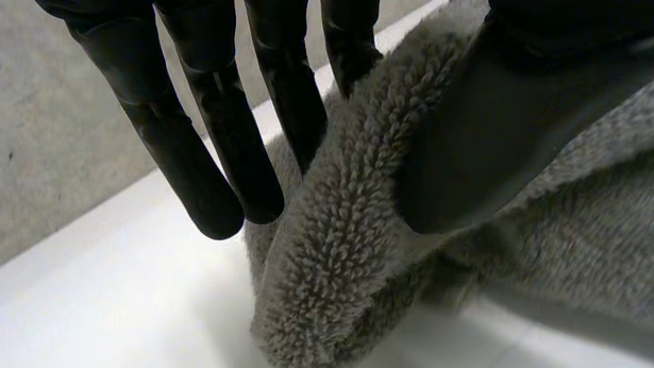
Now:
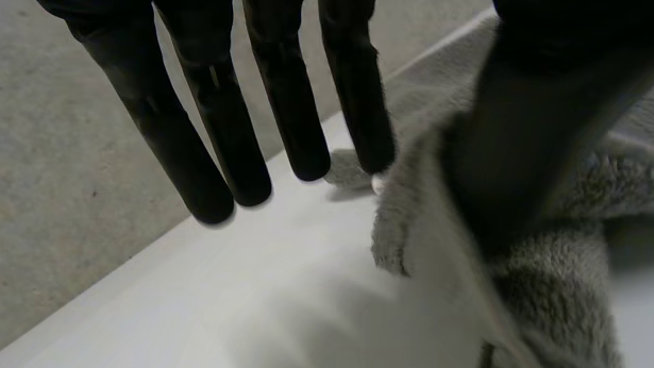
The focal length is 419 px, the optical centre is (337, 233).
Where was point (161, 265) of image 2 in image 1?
[91, 245]
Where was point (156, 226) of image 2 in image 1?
[89, 195]
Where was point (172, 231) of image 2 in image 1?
[109, 203]
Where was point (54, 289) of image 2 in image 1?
out of view
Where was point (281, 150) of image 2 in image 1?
hidden
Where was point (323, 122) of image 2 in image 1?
hidden
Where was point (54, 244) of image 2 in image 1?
out of view
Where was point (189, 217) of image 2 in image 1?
[130, 188]
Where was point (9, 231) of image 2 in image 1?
out of view
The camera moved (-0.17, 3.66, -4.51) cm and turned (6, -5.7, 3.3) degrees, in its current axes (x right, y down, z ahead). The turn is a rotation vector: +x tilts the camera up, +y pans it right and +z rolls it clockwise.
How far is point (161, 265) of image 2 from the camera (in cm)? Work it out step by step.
Match in image 1: (91, 245)
Lens distortion: small
With the camera's turn undone = (91, 245) rotated by (-6, 5.7, -3.3) degrees = (144, 300)
Shift in y = 300 − 265 = 35 px
Pixels from centre = 300 − 233 = 67 px
Depth = (focal length × move down − pixels from centre × move ahead) / shift = (419 × 3.66 − 67 × (-4.51)) / 35 = (1533.54 − (-302.17)) / 35 = 1835.71 / 35 = 52.4 cm
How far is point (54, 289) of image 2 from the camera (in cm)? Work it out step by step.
Match in image 1: out of view, so can't triangulate
Depth ≈ 55.9 cm
